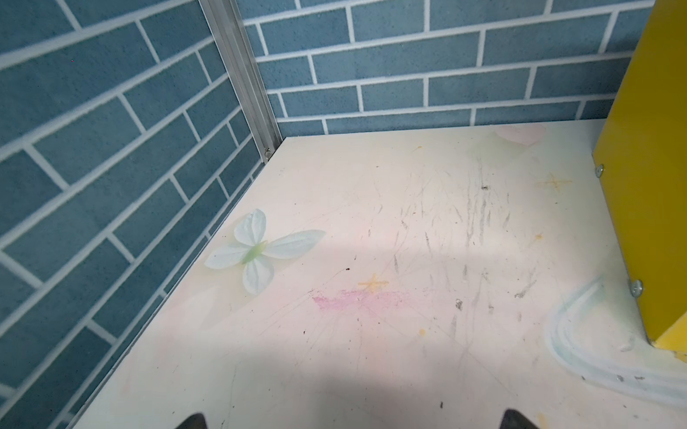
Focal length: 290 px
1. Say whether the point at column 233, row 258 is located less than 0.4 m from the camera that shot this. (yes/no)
Yes.
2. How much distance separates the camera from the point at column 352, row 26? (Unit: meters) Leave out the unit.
0.400
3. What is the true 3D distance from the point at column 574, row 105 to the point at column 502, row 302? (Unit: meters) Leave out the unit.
0.308
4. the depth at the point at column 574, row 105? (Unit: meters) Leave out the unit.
0.376
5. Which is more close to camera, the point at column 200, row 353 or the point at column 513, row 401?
point at column 513, row 401
